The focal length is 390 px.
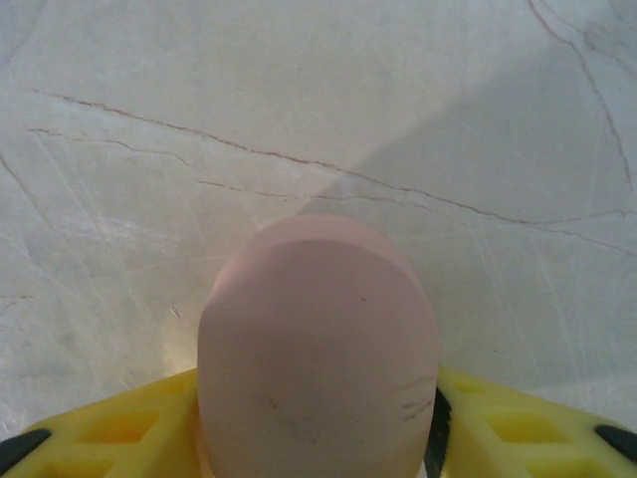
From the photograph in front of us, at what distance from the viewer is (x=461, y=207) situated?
7.9cm

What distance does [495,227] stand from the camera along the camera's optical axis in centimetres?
8.0

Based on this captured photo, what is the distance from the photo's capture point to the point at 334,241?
60mm

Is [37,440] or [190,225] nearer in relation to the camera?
[37,440]

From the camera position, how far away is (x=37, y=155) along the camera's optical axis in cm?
7.8

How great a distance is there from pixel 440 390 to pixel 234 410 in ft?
0.132

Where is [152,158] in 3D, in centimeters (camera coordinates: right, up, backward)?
(-3.2, 1.6, -7.8)

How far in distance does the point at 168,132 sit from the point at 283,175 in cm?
2.4

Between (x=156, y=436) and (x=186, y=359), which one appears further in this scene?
(x=186, y=359)

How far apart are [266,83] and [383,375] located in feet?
0.183

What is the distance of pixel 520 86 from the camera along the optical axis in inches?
2.85

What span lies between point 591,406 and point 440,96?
0.269 ft

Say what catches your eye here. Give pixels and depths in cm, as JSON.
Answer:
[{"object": "pale pink oval charging case", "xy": [318, 349], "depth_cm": 6.0}]

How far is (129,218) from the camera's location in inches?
3.20

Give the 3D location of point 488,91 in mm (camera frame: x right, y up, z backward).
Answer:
(33, 28, -73)

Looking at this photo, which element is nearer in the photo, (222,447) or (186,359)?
(222,447)

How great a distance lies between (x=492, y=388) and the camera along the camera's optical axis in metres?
0.077

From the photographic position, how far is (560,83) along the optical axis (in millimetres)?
72
